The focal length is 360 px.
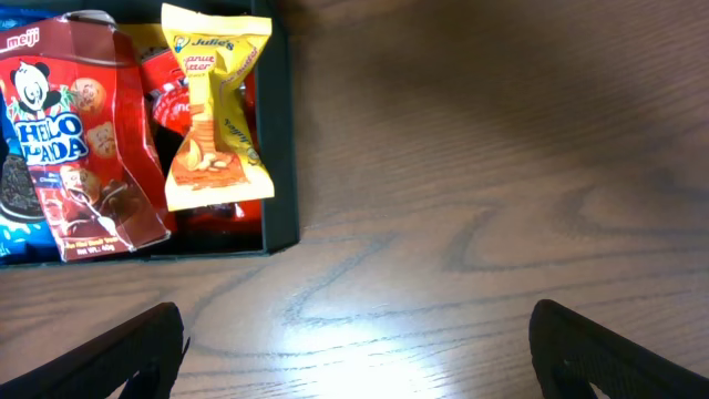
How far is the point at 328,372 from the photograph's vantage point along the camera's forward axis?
293 millimetres

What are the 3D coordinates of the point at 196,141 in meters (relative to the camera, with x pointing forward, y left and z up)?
(0.201, 0.087, 0.032)

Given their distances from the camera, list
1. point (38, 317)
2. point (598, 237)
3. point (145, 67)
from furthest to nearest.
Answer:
point (38, 317) > point (598, 237) > point (145, 67)

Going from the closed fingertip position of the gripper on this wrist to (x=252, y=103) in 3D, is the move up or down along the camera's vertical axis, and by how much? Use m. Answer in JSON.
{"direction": "up", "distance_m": 0.097}

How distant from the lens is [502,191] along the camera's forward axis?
28.7cm

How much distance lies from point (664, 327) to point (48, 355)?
20.14 inches

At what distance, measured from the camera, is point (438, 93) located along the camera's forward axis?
0.970ft

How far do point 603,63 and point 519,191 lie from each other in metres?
0.12

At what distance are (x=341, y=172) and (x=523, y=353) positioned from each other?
203 mm

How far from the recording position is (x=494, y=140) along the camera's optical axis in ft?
0.95

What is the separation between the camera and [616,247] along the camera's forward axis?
27.7 centimetres

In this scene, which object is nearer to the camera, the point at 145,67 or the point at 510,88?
the point at 145,67

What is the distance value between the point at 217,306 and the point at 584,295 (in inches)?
11.69

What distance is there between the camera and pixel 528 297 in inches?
11.08

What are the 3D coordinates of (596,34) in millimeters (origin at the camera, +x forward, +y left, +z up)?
(286, -197, 131)

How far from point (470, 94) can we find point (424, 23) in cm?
7.1

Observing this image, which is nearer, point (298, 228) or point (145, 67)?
point (145, 67)

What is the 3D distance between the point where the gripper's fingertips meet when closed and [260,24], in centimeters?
19.3

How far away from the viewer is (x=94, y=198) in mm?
206

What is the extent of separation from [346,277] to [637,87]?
27.7cm

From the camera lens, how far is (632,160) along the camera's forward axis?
0.28 meters

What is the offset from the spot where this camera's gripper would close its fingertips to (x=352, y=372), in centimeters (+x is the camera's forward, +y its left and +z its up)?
(19.7, -0.1, -10.8)

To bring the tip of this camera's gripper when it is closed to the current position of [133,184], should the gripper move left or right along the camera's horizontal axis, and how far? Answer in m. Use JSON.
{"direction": "left", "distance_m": 0.133}

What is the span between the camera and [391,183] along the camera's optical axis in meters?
0.30

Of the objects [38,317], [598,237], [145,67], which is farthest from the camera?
[38,317]

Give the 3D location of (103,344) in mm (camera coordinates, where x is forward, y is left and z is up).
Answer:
(73, 50, -30)
